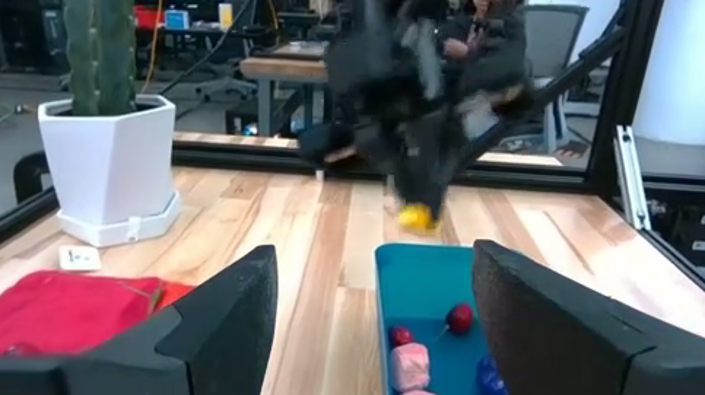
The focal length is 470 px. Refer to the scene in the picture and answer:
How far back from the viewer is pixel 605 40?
65.3 cm

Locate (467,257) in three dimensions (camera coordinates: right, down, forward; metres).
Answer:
(0.097, 0.050, 0.408)

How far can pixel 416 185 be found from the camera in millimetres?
370

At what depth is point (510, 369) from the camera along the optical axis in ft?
0.297

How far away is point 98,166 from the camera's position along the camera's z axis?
1.511 feet

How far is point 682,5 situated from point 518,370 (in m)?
4.342

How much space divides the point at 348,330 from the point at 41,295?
0.270 metres

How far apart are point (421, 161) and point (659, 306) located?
295 millimetres

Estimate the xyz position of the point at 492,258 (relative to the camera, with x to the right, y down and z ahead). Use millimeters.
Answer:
(28, 12, 97)

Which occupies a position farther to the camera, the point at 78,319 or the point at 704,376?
the point at 78,319

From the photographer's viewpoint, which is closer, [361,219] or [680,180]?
[361,219]

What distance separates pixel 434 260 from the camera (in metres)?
0.407

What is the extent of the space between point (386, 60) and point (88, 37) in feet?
1.048

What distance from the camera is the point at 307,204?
0.635m

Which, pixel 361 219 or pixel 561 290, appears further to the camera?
pixel 361 219

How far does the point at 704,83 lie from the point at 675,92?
0.188 metres

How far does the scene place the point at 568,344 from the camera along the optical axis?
72mm

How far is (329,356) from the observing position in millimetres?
373

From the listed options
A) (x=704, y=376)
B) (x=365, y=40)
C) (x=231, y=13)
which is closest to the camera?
(x=704, y=376)

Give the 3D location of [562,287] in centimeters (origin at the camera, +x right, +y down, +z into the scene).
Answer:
(3.5, 1.5, 8.2)

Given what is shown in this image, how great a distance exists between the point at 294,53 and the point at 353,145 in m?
1.866

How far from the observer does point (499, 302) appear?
3.65 inches

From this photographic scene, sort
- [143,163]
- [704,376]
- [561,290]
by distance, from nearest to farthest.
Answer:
[704,376] < [561,290] < [143,163]
